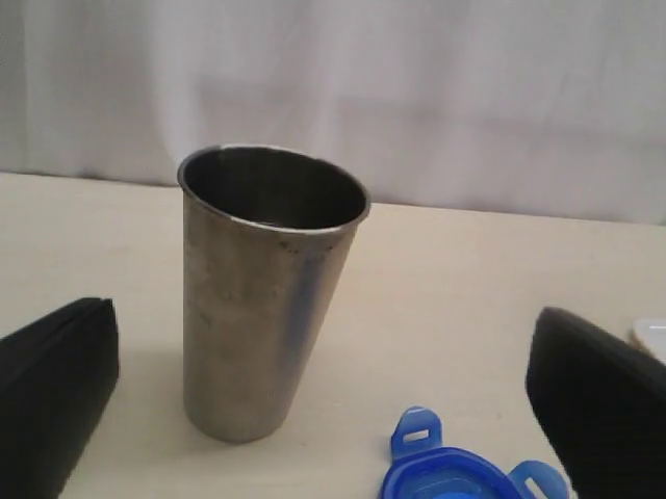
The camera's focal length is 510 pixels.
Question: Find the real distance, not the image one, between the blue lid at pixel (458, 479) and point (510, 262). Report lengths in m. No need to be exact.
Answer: 0.28

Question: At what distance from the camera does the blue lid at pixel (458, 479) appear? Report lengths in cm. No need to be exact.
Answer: 28

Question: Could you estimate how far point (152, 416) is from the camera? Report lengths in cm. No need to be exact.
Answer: 28

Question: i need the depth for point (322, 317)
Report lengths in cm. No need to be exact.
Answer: 25

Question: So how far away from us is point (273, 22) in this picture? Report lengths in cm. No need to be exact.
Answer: 46

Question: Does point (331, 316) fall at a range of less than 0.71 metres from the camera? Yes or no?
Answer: Yes

